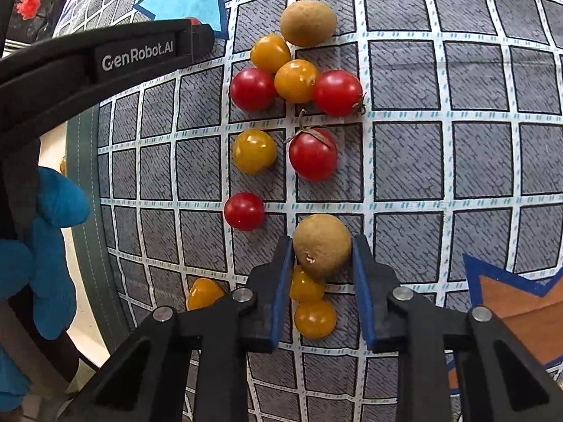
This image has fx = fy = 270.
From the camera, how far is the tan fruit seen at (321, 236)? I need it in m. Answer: 0.109 m
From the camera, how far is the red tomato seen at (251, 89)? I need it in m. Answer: 0.118 m
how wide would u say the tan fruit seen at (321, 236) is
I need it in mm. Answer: 26 mm
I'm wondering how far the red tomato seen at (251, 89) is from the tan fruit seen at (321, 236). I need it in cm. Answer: 7.4 cm
